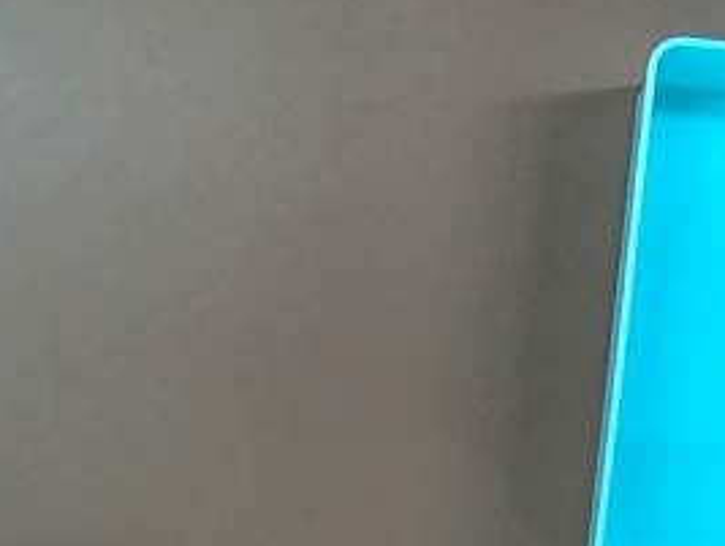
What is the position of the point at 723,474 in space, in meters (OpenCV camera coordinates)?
(0.205, 0.115, 0.577)

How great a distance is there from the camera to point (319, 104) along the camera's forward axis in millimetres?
592

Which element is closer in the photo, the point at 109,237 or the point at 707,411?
the point at 707,411

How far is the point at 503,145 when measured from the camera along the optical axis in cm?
58.0

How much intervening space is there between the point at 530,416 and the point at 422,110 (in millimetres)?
183

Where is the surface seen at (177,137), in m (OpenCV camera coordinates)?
(-0.101, -0.075, 0.604)

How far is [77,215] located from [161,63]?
9.8 centimetres

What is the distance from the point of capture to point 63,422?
62.5cm

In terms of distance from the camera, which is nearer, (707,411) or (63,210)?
(707,411)

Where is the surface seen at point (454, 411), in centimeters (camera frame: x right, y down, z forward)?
(5.3, 7.9, 59.5)

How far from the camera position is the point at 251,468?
0.613 metres

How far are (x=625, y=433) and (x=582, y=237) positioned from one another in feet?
0.373

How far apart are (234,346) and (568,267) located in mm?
194

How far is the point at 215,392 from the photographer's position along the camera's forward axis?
24.10 inches

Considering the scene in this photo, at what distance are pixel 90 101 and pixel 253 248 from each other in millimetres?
121

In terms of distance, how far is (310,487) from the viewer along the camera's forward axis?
609 millimetres

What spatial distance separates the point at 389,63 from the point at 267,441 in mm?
224

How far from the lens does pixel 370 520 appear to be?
606 millimetres

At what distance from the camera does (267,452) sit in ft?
2.004

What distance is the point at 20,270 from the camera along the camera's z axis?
2.039 ft
